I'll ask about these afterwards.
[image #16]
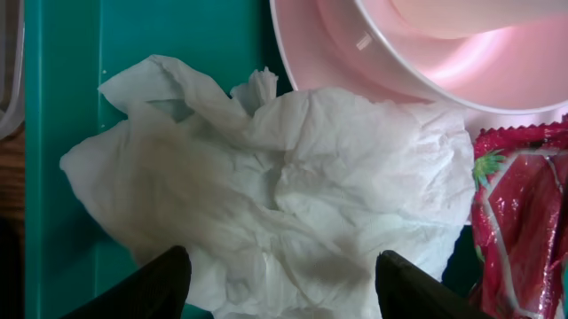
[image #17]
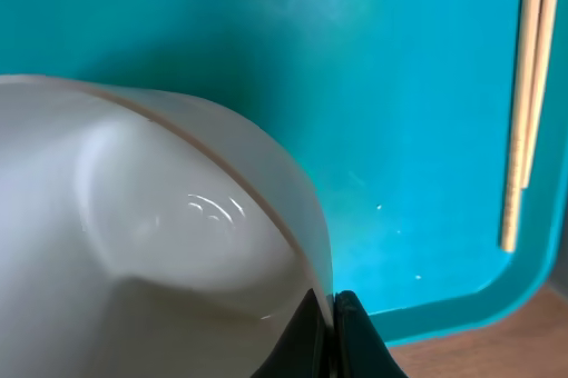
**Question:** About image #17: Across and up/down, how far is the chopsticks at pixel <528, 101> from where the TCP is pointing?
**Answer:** Right: 10.2cm / up: 2.6cm

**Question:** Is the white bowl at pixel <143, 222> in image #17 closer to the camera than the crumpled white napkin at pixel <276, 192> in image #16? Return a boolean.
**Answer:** False

